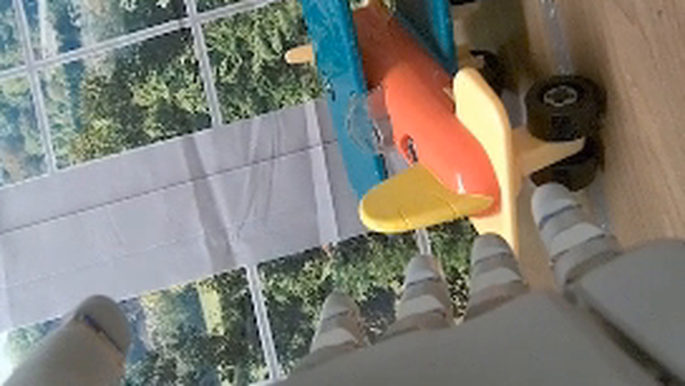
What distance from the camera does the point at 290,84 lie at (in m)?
0.64

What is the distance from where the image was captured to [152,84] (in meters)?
0.64

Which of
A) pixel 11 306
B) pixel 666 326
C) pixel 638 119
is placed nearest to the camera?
pixel 666 326

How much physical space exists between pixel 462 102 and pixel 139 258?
43.7cm

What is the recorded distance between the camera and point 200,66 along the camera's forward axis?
637mm

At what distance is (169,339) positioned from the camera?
2.048ft

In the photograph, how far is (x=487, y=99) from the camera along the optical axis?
307mm

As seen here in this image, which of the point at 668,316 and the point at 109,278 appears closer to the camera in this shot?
the point at 668,316

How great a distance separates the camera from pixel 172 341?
2.048 ft

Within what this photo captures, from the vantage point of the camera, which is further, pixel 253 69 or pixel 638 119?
pixel 253 69

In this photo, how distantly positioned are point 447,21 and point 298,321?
363 millimetres

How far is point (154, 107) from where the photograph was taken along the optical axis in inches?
25.01

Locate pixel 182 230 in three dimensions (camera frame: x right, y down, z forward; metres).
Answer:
(-0.184, 0.040, 0.630)

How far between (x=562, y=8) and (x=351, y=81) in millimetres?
143

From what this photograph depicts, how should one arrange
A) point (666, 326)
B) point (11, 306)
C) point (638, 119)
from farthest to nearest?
point (11, 306), point (638, 119), point (666, 326)

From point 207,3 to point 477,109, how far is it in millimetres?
424

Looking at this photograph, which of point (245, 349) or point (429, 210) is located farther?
point (245, 349)

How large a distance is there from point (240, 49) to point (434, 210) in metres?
0.39

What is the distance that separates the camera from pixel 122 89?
0.64 metres

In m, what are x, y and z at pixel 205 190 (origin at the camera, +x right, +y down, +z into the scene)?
(-0.159, -0.003, 0.633)

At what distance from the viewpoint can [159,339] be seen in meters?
0.62

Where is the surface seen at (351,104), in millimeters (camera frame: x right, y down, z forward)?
(5, -60, 414)

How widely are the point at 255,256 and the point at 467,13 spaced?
1.071ft
